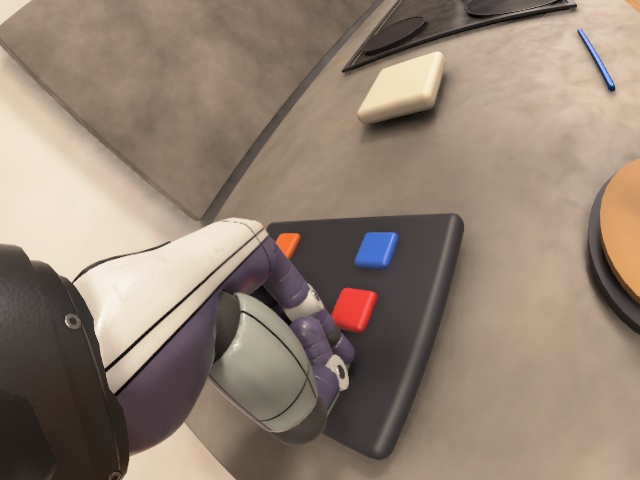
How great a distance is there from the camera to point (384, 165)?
0.310 m

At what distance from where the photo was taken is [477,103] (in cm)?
27.6

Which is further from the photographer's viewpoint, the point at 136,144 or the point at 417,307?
the point at 136,144

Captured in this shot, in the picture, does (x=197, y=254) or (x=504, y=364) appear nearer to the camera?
(x=197, y=254)

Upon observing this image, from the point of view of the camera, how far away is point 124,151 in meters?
0.472

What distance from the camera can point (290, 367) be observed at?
8.4cm

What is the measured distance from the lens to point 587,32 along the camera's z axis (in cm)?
22.0

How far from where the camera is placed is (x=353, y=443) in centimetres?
13.9

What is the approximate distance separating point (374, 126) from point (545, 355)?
0.324m

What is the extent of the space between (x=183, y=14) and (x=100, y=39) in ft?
0.668

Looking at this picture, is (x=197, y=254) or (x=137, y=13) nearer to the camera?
(x=197, y=254)

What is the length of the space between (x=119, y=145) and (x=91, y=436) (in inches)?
22.72

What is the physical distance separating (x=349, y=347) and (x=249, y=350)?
0.093 meters

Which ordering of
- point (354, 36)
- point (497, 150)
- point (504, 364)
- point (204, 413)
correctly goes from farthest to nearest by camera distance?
point (354, 36) > point (204, 413) > point (497, 150) > point (504, 364)

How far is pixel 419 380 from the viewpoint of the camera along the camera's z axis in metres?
0.148

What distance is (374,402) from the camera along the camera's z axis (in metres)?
0.147

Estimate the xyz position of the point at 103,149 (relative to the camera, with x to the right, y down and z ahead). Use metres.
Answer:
(-0.428, -0.179, 0.491)

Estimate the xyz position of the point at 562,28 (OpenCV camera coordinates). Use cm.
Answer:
(32.2, -28.1, 25.2)

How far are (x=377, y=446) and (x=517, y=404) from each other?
0.250ft

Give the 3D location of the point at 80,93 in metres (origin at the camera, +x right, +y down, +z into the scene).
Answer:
(-0.430, -0.263, 0.396)

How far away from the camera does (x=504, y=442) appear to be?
0.114 meters

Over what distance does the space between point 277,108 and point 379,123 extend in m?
0.435

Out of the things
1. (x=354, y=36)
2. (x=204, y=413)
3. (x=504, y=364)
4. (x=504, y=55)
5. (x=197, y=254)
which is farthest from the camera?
(x=354, y=36)
